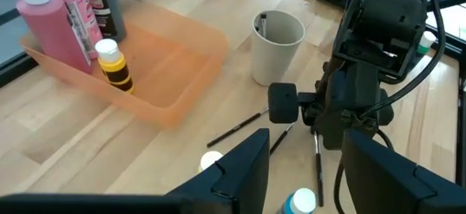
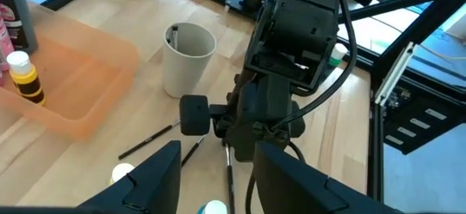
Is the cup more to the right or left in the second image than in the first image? left
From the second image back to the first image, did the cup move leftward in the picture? no
